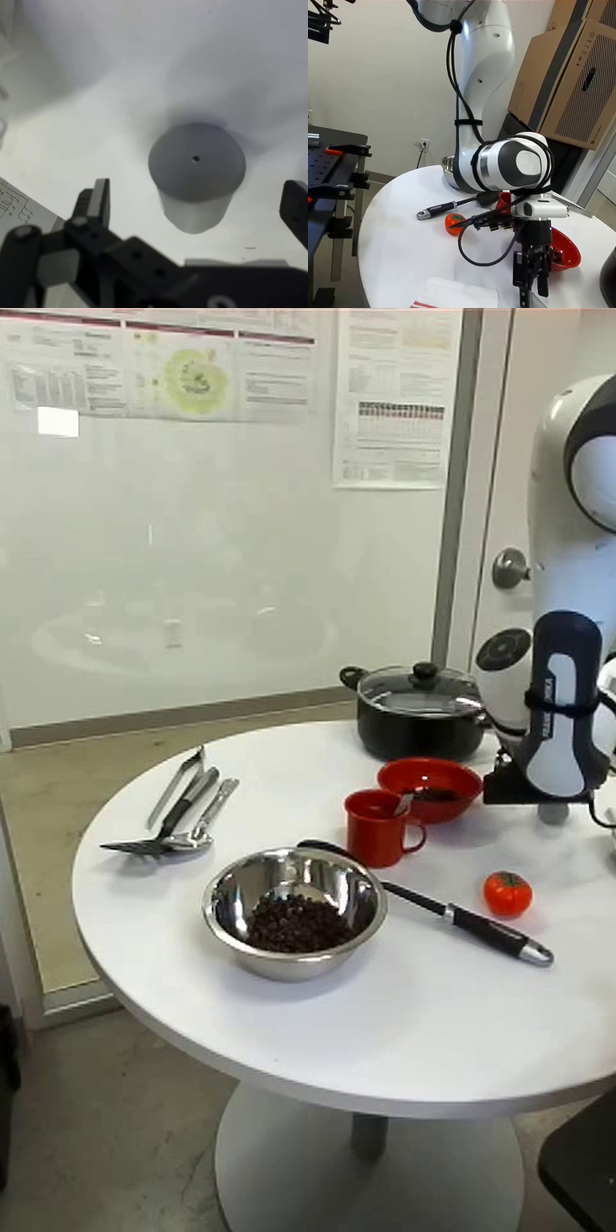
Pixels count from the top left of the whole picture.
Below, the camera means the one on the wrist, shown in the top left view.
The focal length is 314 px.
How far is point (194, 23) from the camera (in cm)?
12.3
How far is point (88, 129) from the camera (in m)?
0.194
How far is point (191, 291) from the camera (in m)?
0.075
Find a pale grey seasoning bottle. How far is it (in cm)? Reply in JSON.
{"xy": [196, 180], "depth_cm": 14.6}
